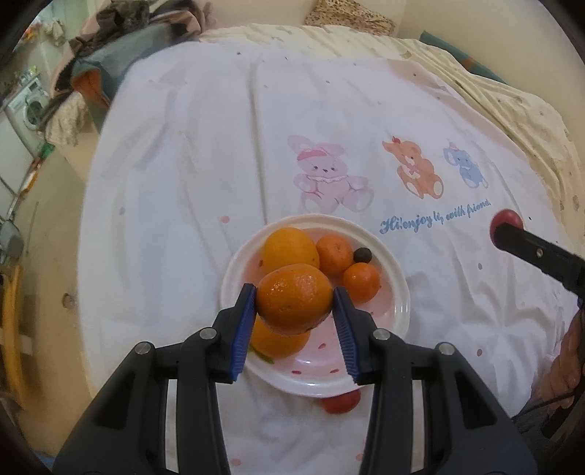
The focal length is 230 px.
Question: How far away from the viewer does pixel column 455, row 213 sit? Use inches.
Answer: about 11.9 inches

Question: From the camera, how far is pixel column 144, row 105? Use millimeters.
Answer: about 269 millimeters

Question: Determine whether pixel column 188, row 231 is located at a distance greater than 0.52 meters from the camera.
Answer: nope

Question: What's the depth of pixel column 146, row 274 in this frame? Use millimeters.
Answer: about 199 millimeters

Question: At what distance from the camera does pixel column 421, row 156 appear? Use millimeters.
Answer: about 358 millimeters

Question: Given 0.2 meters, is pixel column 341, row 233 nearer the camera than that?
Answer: nope

